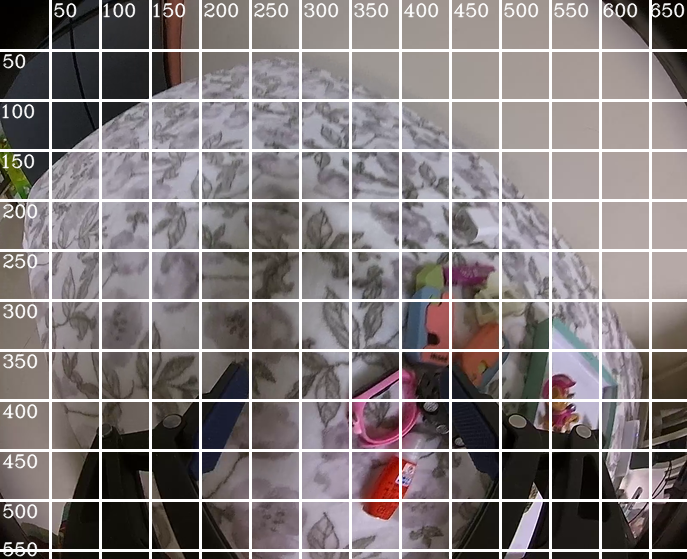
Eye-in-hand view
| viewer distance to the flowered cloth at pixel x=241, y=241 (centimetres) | 23.0 |
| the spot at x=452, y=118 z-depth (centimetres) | 39.2 |
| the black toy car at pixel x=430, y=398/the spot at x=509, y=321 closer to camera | black toy car at pixel x=430, y=398 |
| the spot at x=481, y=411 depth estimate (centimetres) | 7.5 |
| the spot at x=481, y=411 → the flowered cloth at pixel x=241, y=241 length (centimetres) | 22.8 |
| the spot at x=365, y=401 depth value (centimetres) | 17.9 |
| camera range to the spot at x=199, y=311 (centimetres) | 19.6 |
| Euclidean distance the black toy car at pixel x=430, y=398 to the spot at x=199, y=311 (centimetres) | 19.2 |
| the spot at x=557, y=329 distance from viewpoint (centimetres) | 24.4 |
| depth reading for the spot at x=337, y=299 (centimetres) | 22.5 |
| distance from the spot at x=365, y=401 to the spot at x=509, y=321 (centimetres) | 19.5 |
